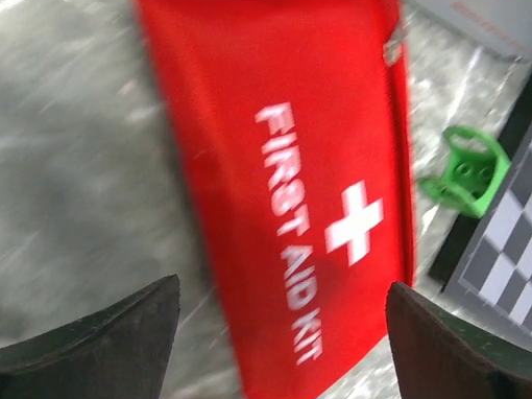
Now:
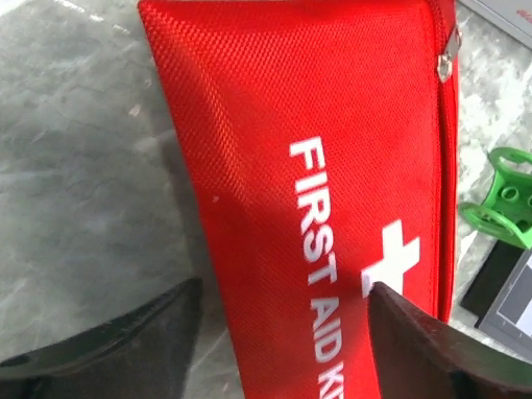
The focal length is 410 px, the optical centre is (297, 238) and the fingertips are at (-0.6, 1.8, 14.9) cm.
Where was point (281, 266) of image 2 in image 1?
[255, 219]
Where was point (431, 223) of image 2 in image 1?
[389, 187]
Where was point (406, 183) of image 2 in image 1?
[364, 149]
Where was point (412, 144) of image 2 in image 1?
[368, 117]
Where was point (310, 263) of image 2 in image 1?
[279, 216]
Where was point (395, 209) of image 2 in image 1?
[357, 172]
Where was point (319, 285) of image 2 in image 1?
[289, 236]
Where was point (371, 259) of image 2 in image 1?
[337, 215]
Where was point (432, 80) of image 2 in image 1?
[381, 63]
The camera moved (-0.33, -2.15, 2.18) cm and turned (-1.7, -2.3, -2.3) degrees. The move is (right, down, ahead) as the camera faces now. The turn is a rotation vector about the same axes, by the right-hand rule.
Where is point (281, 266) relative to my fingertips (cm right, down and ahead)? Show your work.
Match in image 1: (255, 219)
Lens distortion: small
Corrected for the turn = (255, 219) rotated by (1.7, 2.3, 2.3) degrees = (273, 206)
Parallax in y = 206 - 266 = -60 px
Pixels from centre = 206 - 238 = -32 px
Depth = (focal length * move down - pixels from centre * move ahead) / parallax = (410 * (-2.15) - (-32) * 2.18) / (-60) = (-881.5 - (-69.76)) / (-60) = -811.74 / (-60) = 13.5 cm
Right of the camera = (x - centre x) * depth / focal length = (281 - 297) * 13.5 / 410 = -0.5 cm
Down from the camera = (y - centre y) * depth / focal length = (266 - 238) * 13.5 / 410 = 0.9 cm
From the fingertips = (right, down, depth) - fingertips = (-0.5, 0.9, 13.5) - (-0.6, 1.8, 14.9) = (0.1, -0.9, -1.4) cm
Is that point where the fingertips would close? maybe
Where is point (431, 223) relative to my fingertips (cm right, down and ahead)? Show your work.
Match in image 1: (389, 187)
Lens distortion: small
Corrected for the turn = (389, 187) rotated by (1.7, 2.3, 2.3) degrees = (409, 178)
Parallax in y = 178 - 223 = -45 px
Pixels from centre = 178 - 238 = -60 px
Depth = (focal length * move down - pixels from centre * move ahead) / parallax = (410 * (-2.15) - (-60) * 2.18) / (-45) = (-881.5 - (-130.8)) / (-45) = -750.7 / (-45) = 16.7 cm
Right of the camera = (x - centre x) * depth / focal length = (431 - 297) * 16.7 / 410 = 5.5 cm
Down from the camera = (y - centre y) * depth / focal length = (223 - 238) * 16.7 / 410 = -0.6 cm
From the fingertips = (right, down, depth) - fingertips = (5.5, -0.6, 16.7) - (-0.6, 1.8, 14.9) = (6.1, -2.4, 1.8) cm
Is that point where the fingertips would close? no
